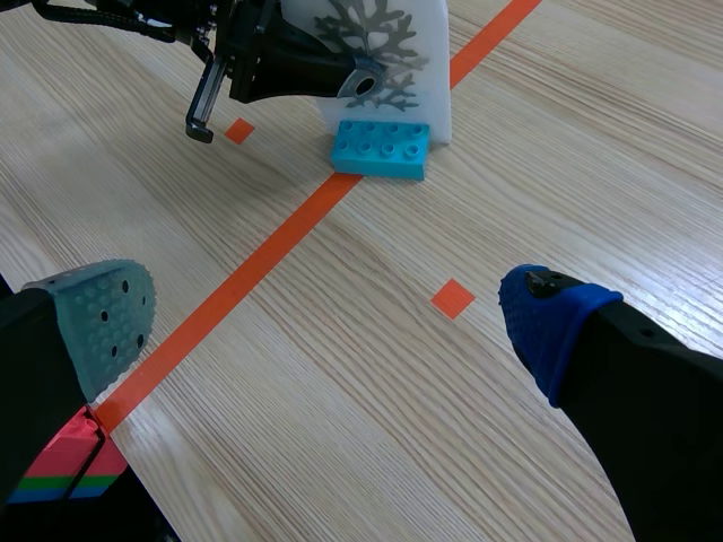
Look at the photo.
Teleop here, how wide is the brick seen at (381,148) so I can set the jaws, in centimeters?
3.8 cm
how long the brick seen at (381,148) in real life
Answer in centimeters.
6.6 cm
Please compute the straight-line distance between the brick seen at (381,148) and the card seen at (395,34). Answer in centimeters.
7.9 cm
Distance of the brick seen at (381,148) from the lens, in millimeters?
306 mm
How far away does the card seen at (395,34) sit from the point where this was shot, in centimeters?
24.1 cm
